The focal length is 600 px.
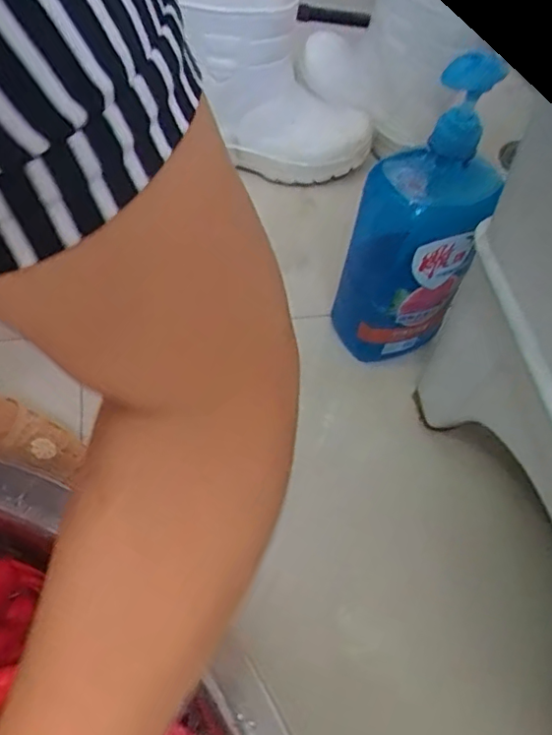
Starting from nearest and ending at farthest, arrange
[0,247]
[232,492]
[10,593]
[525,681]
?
[0,247], [232,492], [10,593], [525,681]

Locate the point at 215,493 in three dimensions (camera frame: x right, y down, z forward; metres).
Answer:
(-0.020, 0.043, 0.204)

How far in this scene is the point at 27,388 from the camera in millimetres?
581

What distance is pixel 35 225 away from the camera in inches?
5.33

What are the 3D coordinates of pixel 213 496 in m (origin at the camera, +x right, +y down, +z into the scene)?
(-0.021, 0.044, 0.204)

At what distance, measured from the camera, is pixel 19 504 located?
361 millimetres

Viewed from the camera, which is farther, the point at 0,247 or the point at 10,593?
the point at 10,593

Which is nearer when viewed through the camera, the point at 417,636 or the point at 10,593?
the point at 10,593

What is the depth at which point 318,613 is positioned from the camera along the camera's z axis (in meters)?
0.549

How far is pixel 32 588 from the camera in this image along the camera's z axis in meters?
0.374

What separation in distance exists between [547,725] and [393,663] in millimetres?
125

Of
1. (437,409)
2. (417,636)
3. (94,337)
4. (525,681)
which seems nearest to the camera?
(94,337)

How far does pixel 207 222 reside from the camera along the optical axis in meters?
0.186

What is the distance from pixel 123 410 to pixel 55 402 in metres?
0.425

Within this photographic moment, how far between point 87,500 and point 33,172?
0.353 ft

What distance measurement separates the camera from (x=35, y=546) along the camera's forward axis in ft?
1.220

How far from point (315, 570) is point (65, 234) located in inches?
19.28

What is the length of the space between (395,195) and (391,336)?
0.149 metres

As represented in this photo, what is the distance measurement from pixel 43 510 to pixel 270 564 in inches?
10.73

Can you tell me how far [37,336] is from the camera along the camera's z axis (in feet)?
0.567

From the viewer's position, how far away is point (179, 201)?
0.564 ft

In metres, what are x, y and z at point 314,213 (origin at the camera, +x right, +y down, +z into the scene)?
(0.050, -0.202, 0.783)

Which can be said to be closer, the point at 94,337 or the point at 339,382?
the point at 94,337
